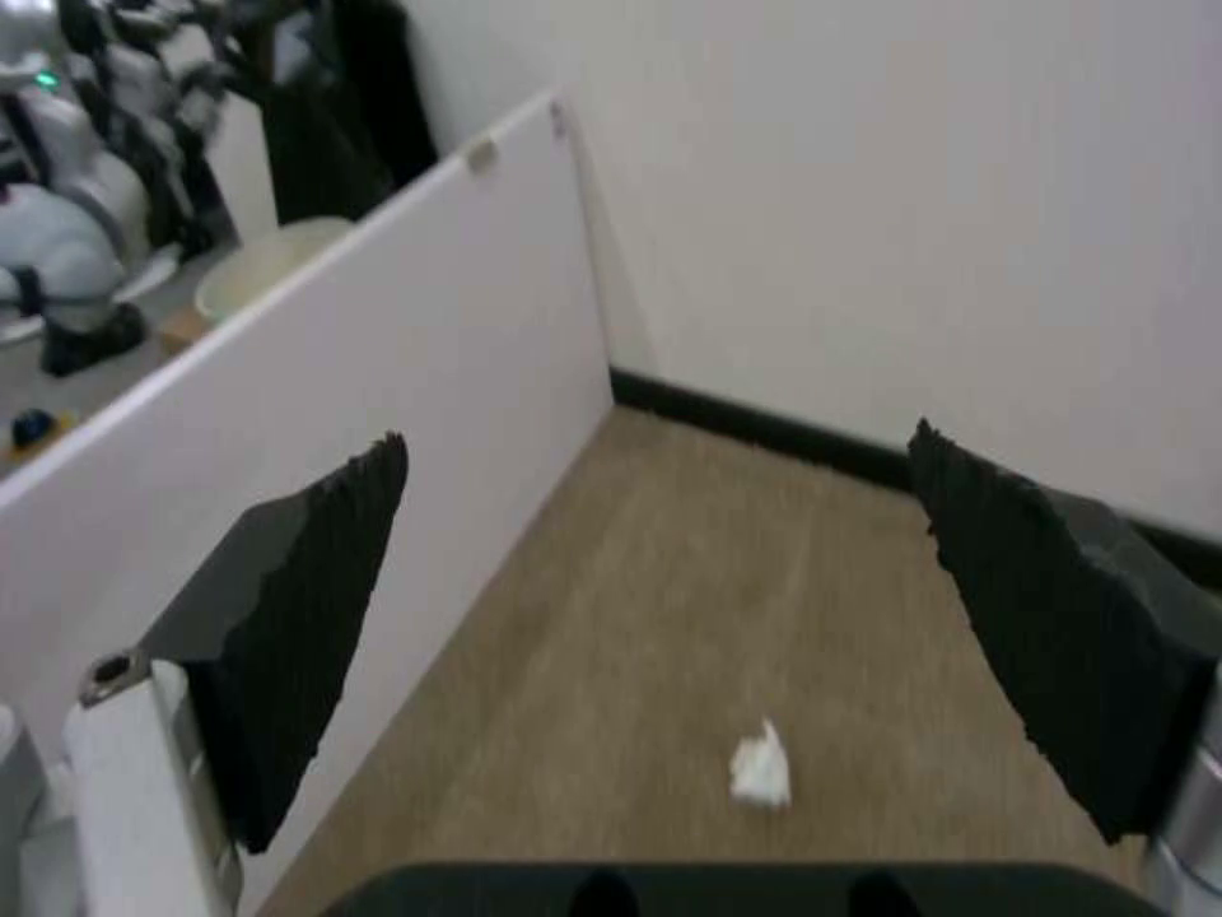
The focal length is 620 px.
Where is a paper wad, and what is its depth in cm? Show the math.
Pixel: (761, 771)
Edge pixels: (730, 762), (788, 762)
Apparent size = 788 − 730 = 58 px
Physical size ≈ 6.0 cm
Depth = focal length × physical size ÷ apparent size = 620 × 6.0 ÷ 58 = 64.1 cm
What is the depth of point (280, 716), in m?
0.083
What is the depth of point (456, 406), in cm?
74.5
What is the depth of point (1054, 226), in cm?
59.3
